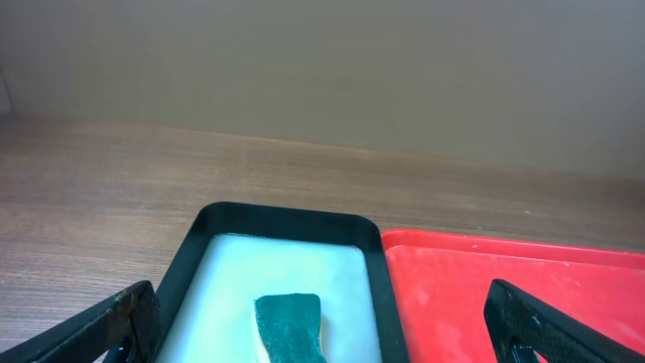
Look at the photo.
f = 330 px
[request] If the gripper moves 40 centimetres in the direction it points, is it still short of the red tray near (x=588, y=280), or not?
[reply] no
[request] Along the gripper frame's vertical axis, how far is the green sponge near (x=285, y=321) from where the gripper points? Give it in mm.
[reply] You'd move 132 millimetres down.
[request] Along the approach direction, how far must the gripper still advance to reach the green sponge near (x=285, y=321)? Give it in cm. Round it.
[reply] About 11 centimetres, forward only.
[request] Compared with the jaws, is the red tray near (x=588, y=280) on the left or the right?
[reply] Right for the red tray near (x=588, y=280).
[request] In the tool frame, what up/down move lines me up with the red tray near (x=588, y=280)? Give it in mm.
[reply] Shift 193 millimetres down.
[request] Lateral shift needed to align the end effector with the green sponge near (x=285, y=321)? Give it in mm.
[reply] Looks like 28 millimetres to the left.
